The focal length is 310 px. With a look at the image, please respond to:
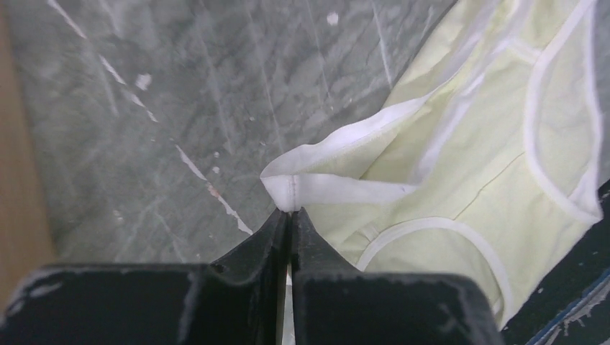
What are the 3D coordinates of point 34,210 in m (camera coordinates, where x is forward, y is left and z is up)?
(0.152, 0.134, -0.018)

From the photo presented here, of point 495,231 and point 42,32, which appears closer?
point 42,32

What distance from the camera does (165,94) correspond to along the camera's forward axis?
16.8 centimetres

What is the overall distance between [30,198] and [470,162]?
26.0 centimetres

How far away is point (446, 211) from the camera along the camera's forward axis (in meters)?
0.218

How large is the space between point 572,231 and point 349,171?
19.1cm

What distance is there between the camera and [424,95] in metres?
0.201

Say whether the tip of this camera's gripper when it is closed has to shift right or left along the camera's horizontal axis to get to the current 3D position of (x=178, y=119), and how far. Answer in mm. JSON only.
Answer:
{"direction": "left", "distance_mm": 64}

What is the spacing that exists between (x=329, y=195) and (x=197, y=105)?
0.313ft

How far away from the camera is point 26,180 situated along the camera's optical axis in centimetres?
14.9

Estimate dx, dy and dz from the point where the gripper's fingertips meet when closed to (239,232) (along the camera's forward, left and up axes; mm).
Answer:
(38, 33, -18)

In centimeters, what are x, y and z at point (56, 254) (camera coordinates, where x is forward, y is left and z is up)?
(16.6, 13.4, -4.3)

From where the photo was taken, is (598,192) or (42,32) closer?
(42,32)

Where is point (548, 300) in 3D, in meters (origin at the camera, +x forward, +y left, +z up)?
(0.249, -0.198, -0.102)

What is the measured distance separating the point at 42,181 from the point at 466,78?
0.258 m

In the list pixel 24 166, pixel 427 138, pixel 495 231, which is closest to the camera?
pixel 24 166

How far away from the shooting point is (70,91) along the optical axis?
158 millimetres

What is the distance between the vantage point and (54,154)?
16.0 centimetres

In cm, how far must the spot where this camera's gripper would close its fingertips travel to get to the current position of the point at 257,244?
5.6

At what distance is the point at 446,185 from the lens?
0.215 meters

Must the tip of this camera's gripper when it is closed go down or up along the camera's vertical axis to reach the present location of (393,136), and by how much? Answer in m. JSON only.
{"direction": "up", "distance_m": 0.042}

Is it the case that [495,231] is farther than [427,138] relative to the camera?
Yes

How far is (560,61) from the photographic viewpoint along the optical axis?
22.1 centimetres

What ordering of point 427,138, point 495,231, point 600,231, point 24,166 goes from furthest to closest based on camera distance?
point 600,231, point 495,231, point 427,138, point 24,166

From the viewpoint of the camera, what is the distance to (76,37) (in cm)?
15.5

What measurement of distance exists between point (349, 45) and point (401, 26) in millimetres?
37

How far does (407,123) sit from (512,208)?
0.110 metres
